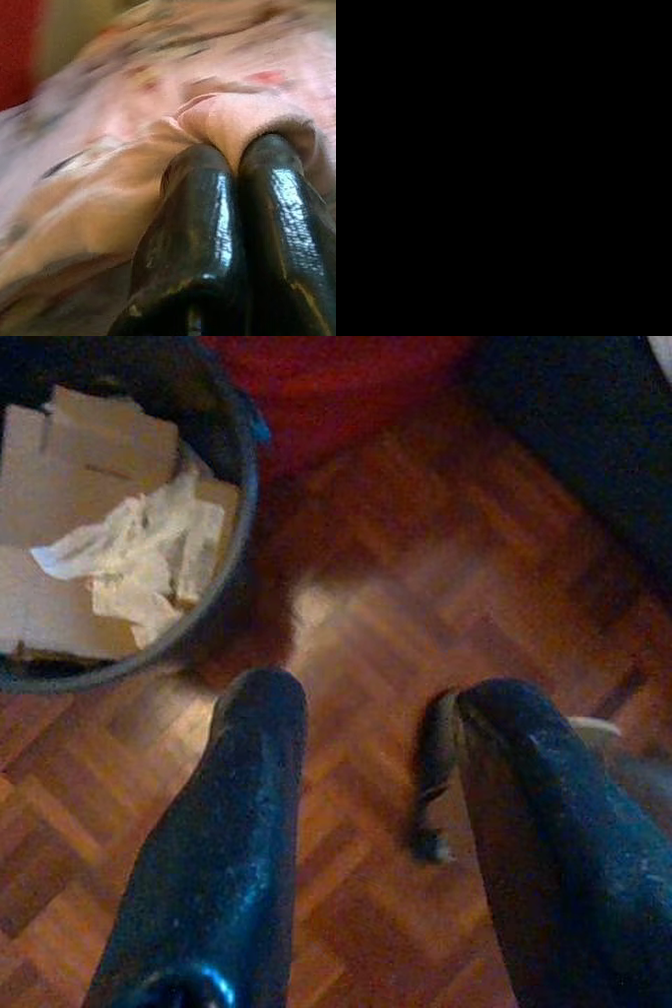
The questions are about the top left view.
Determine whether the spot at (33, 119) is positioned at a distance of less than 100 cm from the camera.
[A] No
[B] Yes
[B]
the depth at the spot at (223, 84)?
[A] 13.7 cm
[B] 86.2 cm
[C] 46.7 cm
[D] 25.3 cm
[B]
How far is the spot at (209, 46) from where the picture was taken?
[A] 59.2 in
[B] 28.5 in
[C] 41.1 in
[C]
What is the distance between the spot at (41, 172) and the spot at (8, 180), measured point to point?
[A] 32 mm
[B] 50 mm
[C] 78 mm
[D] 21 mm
[B]
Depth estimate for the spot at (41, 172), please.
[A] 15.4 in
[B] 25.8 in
[B]
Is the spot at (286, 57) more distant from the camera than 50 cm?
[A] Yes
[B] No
[A]
